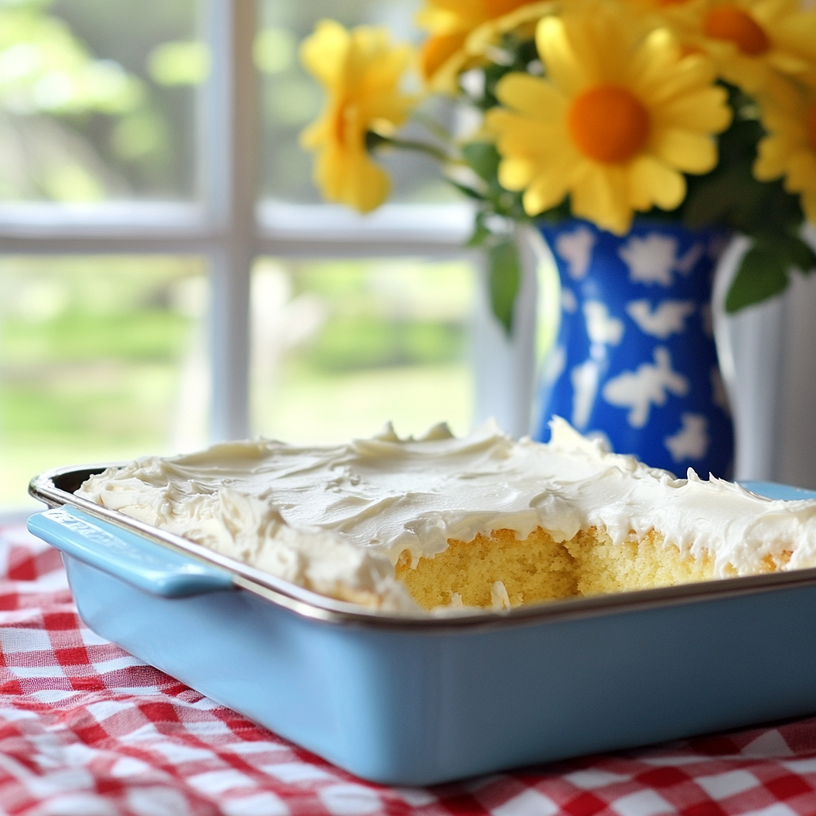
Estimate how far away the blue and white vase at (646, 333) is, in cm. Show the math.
Endpoints: (648, 221), (648, 465)
Real size ≈ 10.8 cm
Size in the image = 465 − 221 = 244 px
Focal length ≈ 2280 px
Depth = focal length × real size / size in the image = 2280 × 10.8 / 244 = 100.9 cm
